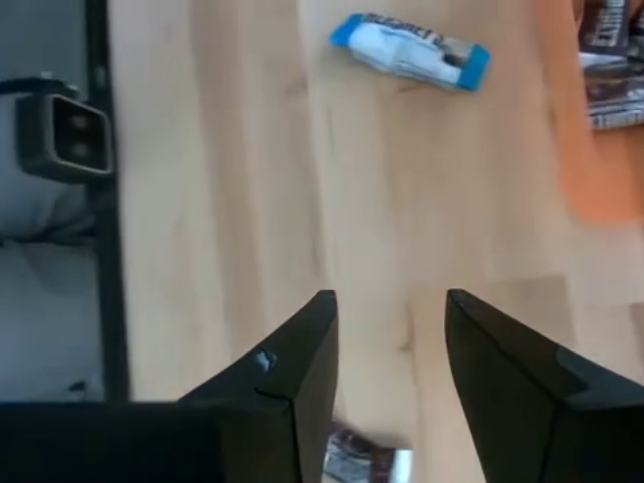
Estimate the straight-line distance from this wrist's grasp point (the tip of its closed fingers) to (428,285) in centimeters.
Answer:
14.7

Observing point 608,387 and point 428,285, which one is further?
point 428,285

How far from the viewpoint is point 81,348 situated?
32.6cm

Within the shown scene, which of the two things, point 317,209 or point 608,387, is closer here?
point 608,387

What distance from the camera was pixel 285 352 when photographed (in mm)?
71

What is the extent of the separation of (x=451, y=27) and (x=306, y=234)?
15.5cm

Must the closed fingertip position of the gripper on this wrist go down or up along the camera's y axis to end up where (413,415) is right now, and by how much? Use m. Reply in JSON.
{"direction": "down", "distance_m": 0.081}

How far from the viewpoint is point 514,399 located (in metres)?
0.07

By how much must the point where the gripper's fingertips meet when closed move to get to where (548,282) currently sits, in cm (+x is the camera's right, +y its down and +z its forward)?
(10.5, 0.5, 12.3)

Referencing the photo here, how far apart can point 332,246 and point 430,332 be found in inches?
3.03

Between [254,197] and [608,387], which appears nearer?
[608,387]

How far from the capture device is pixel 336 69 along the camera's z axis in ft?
0.91

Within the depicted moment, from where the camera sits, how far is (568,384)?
0.194ft

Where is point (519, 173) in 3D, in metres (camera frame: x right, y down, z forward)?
(0.114, -0.039, 0.240)

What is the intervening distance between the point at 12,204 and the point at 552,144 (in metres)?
0.37

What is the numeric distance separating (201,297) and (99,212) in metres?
0.10

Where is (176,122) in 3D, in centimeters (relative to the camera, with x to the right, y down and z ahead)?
(-9.7, -8.0, 30.4)

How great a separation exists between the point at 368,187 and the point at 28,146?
0.649 feet

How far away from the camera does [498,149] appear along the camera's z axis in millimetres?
244

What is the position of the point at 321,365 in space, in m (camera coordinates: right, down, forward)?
(0.000, 0.021, 0.074)

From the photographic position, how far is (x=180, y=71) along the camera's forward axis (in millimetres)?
307

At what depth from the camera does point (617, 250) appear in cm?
22.2

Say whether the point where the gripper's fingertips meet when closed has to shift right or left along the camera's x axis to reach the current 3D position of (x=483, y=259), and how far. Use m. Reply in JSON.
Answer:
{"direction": "right", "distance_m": 0.072}

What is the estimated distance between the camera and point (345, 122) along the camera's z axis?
0.27 metres

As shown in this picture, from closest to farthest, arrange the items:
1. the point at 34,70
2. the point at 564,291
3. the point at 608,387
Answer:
the point at 608,387 < the point at 564,291 < the point at 34,70

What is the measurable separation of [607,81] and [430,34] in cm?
10.1

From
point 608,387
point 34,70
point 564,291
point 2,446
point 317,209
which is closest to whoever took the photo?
point 2,446
